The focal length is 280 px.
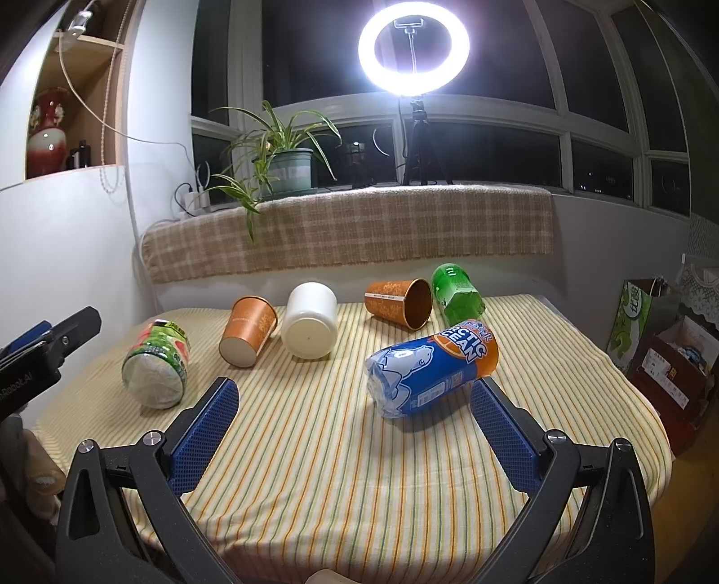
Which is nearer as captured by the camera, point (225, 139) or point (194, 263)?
point (194, 263)

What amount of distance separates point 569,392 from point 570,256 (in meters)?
0.386

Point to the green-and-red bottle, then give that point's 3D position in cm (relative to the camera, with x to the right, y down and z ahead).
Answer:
[157, 371], at (-21.6, 8.0, 24.2)

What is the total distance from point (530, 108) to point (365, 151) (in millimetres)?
885

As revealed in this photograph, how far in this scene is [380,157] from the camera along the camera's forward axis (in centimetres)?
114.3

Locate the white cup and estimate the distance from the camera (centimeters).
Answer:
(311, 321), 32.0 centimeters

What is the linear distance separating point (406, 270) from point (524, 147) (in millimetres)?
1139

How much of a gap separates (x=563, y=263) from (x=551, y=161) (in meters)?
1.018

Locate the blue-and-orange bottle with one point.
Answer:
[432,375]

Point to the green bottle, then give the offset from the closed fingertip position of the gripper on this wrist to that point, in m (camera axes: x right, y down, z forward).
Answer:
[456, 288], offset (0.144, -0.051, 0.240)

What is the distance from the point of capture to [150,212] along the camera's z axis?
0.573 meters

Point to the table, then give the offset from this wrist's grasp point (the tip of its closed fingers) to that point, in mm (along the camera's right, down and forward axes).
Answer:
(360, 472), offset (4, 101, 59)

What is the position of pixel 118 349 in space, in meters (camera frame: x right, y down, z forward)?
(-0.450, 0.097, 0.380)

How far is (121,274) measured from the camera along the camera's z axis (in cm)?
49.2

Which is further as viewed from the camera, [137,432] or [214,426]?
[137,432]

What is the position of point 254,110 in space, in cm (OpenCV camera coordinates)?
(-47.0, -89.2, 103.0)

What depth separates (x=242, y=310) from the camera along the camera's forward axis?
1.153ft

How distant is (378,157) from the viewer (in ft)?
3.762

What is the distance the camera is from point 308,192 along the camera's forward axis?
1.980ft

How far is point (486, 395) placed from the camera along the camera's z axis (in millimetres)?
93

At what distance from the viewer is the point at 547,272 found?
1.566ft

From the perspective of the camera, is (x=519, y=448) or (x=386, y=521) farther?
(x=386, y=521)
